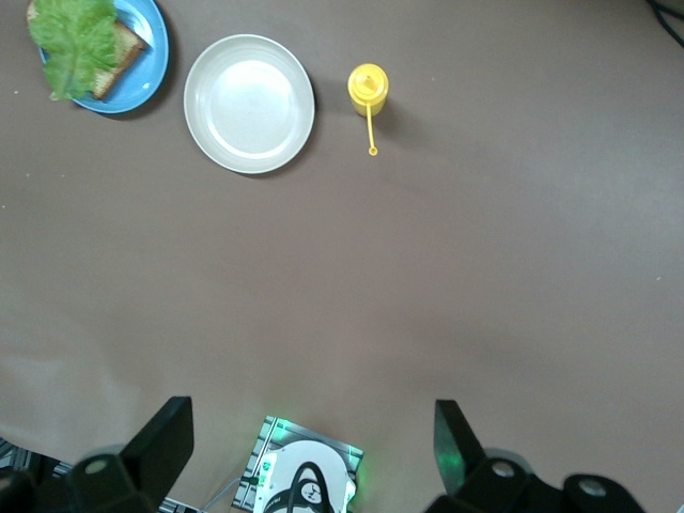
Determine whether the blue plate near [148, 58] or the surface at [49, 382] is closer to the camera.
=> The blue plate near [148, 58]
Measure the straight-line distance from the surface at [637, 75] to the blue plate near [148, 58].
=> 73.0cm
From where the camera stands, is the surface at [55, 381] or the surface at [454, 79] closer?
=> The surface at [454, 79]
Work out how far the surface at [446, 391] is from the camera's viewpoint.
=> 73.3cm
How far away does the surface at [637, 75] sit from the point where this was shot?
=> 59.7cm
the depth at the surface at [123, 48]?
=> 61.1cm
